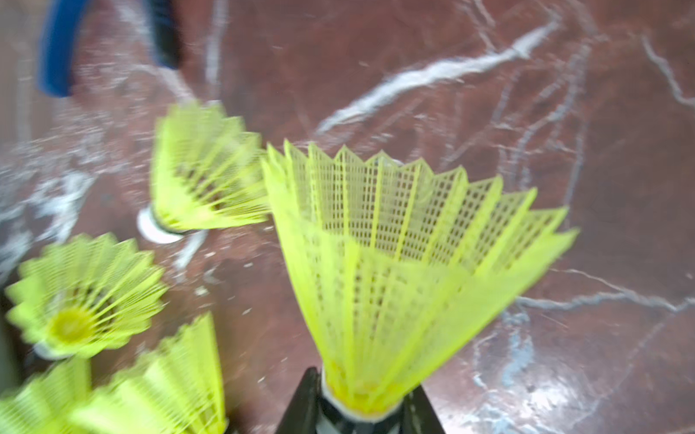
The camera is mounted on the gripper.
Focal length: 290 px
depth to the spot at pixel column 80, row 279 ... 174 mm
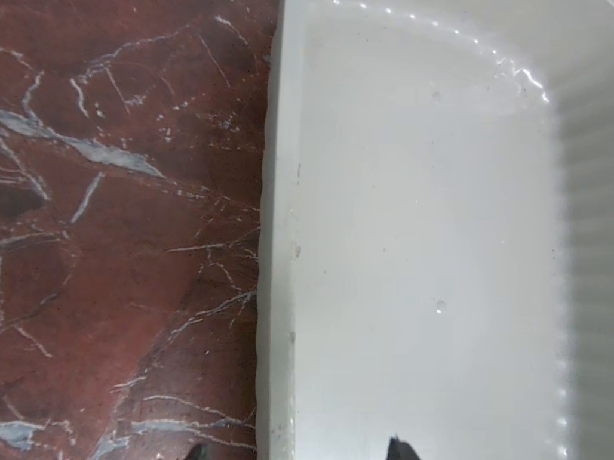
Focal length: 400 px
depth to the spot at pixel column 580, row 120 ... 280 mm
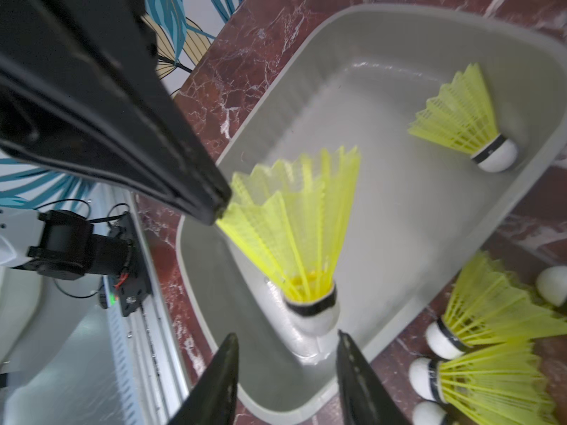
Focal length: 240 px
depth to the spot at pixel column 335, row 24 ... 272 mm
